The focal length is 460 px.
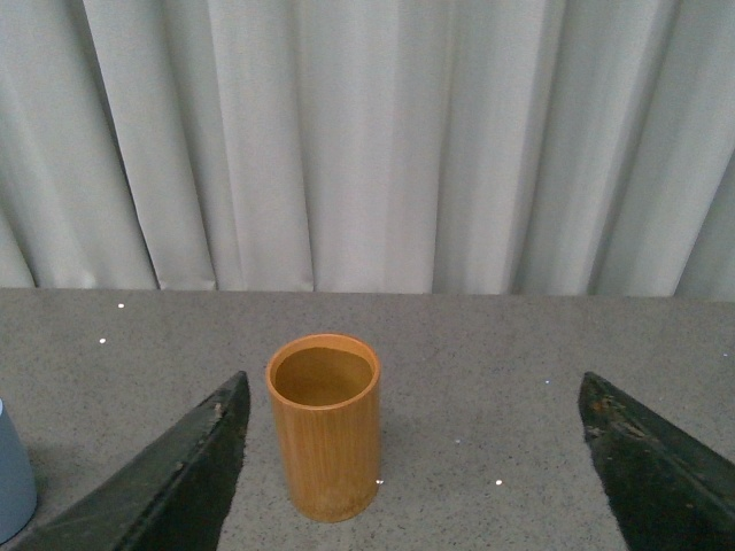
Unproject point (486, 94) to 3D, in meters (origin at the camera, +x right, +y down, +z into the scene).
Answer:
(0.139, -0.219, 0.535)

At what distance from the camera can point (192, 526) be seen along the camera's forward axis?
0.075 m

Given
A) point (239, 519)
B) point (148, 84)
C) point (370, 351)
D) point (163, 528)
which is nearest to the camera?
point (163, 528)

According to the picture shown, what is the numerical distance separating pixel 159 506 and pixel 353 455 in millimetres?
289

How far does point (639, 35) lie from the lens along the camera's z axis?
0.493 metres

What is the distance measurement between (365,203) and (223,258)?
0.218 meters

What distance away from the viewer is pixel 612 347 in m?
0.549

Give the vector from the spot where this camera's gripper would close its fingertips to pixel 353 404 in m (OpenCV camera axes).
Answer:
(-0.018, 0.062, 0.212)

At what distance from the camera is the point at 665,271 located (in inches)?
25.05

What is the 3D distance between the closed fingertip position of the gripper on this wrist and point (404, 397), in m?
0.389

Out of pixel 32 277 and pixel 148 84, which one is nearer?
pixel 148 84

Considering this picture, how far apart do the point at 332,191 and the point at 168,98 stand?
0.711 feet

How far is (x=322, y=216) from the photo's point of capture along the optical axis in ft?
2.014

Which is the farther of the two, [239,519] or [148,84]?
[148,84]

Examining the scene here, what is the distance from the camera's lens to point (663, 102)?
550 mm

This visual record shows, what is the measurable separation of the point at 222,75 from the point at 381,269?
0.308 meters

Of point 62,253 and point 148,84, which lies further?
point 62,253

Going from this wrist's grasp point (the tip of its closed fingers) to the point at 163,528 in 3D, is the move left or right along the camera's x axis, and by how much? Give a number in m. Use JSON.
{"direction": "left", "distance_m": 0.038}

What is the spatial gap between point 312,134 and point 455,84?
0.181 metres

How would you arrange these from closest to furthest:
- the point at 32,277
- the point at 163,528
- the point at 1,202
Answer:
the point at 163,528 → the point at 1,202 → the point at 32,277

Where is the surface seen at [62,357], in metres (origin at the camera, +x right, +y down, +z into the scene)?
(-0.357, 0.090, 0.530)

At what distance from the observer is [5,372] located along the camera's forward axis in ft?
1.674

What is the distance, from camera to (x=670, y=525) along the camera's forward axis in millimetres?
74

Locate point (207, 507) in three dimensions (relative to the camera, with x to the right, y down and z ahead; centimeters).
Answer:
(-2.8, 4.0, 7.9)

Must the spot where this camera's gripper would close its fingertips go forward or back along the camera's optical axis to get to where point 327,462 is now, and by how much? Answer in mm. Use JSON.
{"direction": "forward", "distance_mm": 230}

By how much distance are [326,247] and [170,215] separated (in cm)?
20.6

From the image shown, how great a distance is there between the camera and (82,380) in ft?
1.638
